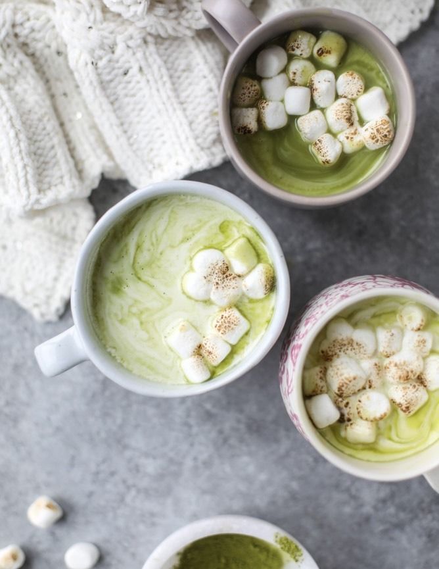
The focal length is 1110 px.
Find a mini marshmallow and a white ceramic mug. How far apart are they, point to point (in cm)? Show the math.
Mini marshmallow: pixel (345, 376), depth ~ 45.8 cm
White ceramic mug: pixel (86, 335), depth ~ 46.1 cm
Difference across the image ~ 10.9 cm
Depth difference = 46.1 - 45.8 = 0.3 cm
Distance = sqrt(difference across the image**2 + depth difference**2) = sqrt(10.9**2 + 0.3**2) = 10.9 cm
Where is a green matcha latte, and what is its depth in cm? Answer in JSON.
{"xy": [161, 297], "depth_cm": 47.1}
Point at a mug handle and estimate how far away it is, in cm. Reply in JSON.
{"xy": [60, 352], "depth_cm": 46.1}
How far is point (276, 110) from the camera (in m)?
0.47
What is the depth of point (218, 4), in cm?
44.7
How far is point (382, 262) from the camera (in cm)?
51.6
